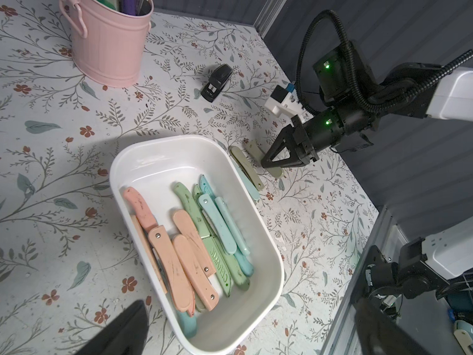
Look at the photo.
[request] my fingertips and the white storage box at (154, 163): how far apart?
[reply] Roughly 263 millimetres.
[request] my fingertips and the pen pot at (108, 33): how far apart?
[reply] Roughly 349 millimetres.
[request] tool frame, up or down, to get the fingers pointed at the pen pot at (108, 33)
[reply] Up.
